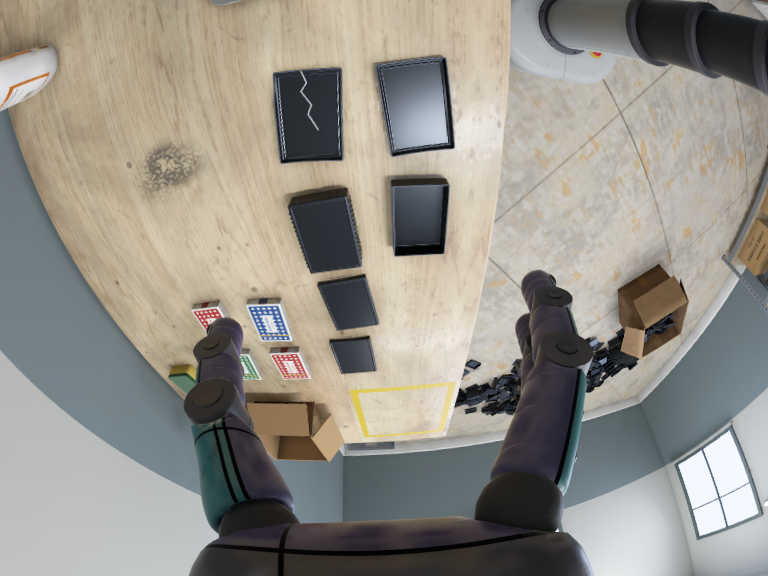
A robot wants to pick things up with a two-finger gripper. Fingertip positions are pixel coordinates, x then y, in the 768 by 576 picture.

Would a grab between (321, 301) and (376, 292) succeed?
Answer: Yes

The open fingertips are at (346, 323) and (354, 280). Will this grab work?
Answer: No

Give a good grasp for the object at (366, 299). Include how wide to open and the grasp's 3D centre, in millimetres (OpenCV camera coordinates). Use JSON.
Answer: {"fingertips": [[321, 308], [380, 298]], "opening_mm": 90, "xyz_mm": [-49, 23, 467]}

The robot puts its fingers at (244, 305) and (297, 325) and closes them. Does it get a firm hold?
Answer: Yes

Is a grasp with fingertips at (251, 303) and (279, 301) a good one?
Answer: No

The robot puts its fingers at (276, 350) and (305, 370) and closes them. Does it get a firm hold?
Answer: No

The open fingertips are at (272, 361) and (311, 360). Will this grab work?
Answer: Yes

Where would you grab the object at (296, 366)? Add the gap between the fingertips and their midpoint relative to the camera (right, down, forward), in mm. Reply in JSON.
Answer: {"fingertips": [[261, 347], [310, 350]], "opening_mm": 89, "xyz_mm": [-173, 108, 534]}

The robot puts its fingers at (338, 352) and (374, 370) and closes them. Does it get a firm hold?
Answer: No

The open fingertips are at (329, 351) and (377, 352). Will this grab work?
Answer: Yes

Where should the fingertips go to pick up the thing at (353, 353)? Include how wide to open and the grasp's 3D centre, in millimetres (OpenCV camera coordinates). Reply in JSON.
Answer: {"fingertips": [[330, 357], [380, 353]], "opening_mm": 90, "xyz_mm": [-52, 121, 555]}

